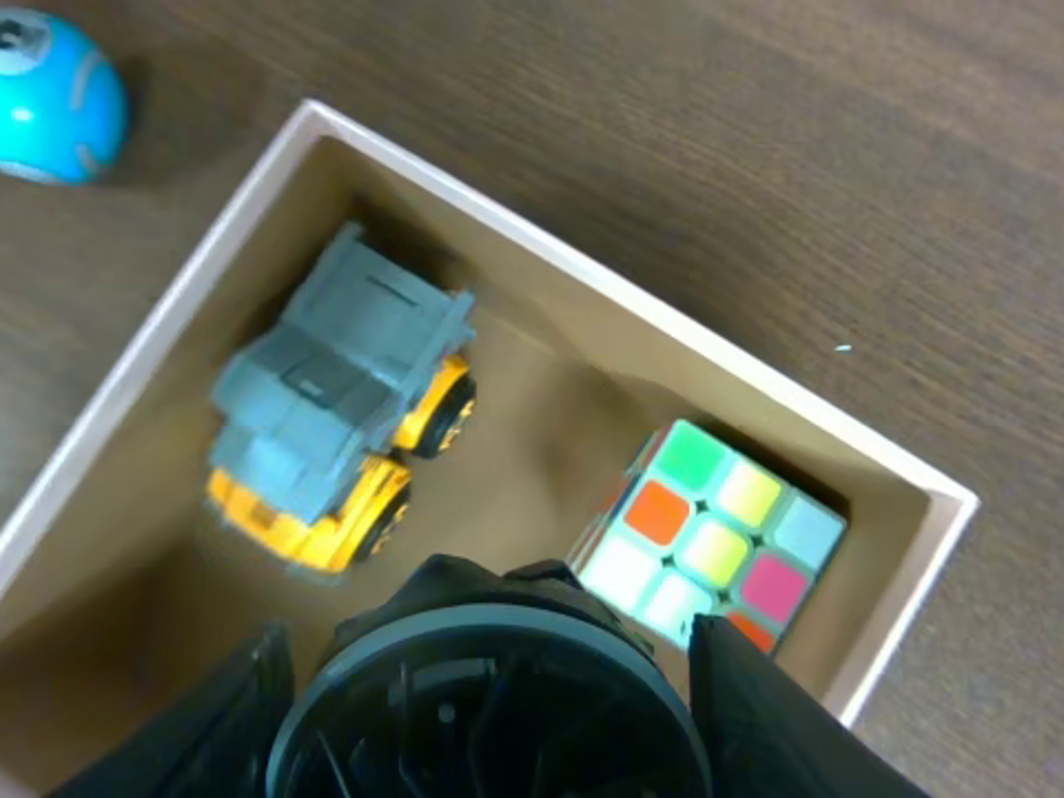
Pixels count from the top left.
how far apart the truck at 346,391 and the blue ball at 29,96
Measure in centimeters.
The distance is about 16.4cm.
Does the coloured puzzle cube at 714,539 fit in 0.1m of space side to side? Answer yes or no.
yes
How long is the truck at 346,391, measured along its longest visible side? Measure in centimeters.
I make the truck at 346,391 about 9.6cm.
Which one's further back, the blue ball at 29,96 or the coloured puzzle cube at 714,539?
The blue ball is further.
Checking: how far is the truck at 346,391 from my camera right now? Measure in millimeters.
Close to 204mm.
